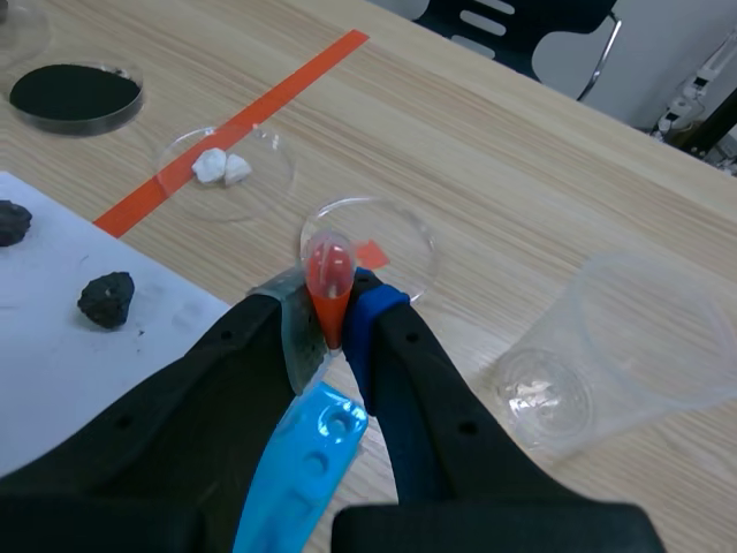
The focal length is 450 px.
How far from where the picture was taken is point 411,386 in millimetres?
76

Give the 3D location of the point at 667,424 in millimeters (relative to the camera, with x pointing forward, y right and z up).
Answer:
(274, 179, -93)

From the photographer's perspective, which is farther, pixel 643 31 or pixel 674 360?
pixel 643 31

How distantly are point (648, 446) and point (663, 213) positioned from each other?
214mm

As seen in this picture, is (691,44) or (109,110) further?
(691,44)

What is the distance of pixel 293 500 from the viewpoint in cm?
15.0

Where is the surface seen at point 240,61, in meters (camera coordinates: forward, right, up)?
(0.385, -0.117, 0.183)

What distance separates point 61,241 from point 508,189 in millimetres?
312

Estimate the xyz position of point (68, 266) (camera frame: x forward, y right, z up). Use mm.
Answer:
(252, -174, 4)

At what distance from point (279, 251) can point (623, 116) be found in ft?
5.736

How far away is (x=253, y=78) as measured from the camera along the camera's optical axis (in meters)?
0.376

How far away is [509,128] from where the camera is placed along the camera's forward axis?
16.07 inches

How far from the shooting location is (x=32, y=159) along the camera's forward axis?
287 millimetres

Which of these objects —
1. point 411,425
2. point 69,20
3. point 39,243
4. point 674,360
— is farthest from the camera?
point 69,20

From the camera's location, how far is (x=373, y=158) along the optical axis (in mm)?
351

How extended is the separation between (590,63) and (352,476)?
1613 millimetres

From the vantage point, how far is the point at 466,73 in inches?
17.54

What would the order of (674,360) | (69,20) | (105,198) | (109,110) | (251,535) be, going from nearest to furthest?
(251,535) < (674,360) < (105,198) < (109,110) < (69,20)

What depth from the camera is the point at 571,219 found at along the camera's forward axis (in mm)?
358

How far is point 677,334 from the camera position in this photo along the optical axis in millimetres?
218

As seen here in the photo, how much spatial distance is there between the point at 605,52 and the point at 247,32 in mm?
768

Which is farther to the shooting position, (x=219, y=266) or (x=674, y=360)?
(x=219, y=266)

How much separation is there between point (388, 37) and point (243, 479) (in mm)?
462
